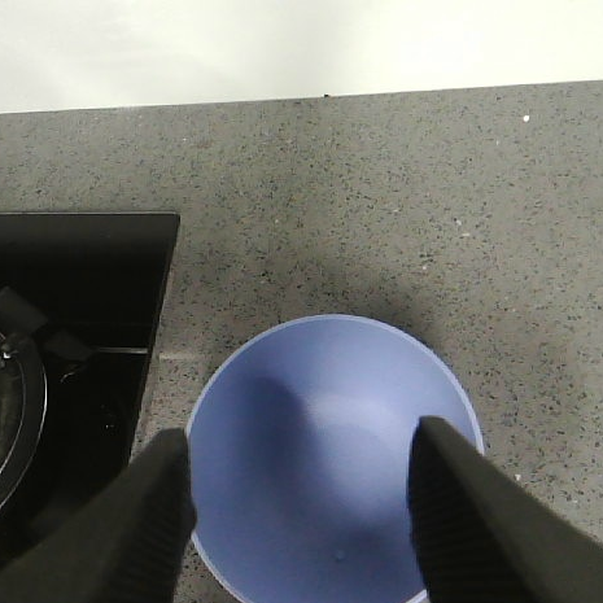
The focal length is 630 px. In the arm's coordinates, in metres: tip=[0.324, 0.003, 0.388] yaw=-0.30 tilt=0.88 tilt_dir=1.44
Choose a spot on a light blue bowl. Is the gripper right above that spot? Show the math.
Light blue bowl: at (322, 494)
Spot straight below the gripper: (396, 574)
Offset right in the image ≈ -0.039 m
Offset up in the image ≈ 0.046 m
Image right, in the arm's axes = (cos(yaw), sin(yaw)) = (cos(-0.30), sin(-0.30)) = (0.955, -0.296)
Image up, in the arm's axes = (-sin(yaw), cos(yaw)) = (0.296, 0.955)
Move = offset right × image right + offset up × image up = -0.039 × (0.955, -0.296) + 0.046 × (0.296, 0.955) = (-0.024, 0.055) m
Goal = tip + move = (0.324, 0.003) + (-0.024, 0.055) = (0.300, 0.058) m
Length of the move = √((-0.024)² + 0.055²) = 0.060 m
Lined up (within 0.02 m)? 0.060 ≥ 0.02, so no
